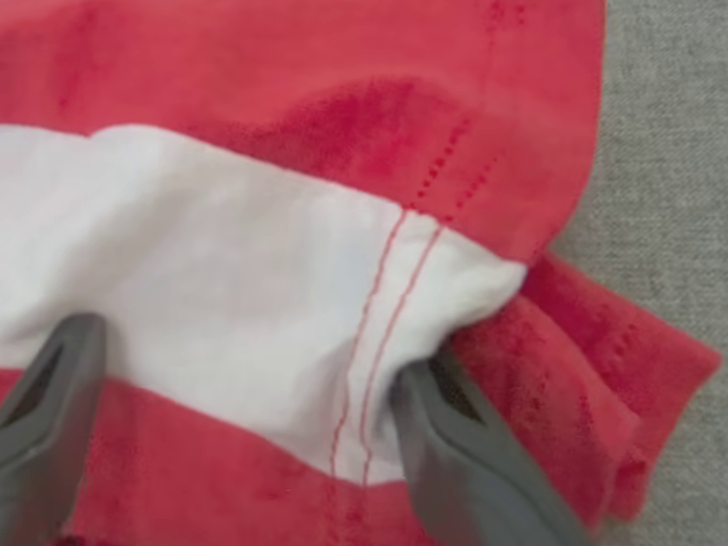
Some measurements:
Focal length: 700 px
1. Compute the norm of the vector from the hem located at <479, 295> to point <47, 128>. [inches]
approx. 3.1 inches
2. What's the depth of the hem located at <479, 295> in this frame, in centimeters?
approx. 10.1 centimeters
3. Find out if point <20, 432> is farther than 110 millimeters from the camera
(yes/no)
no
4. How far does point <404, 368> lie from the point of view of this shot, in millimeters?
approx. 99 millimeters
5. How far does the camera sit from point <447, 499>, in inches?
approx. 3.2 inches
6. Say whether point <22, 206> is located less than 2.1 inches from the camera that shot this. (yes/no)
no
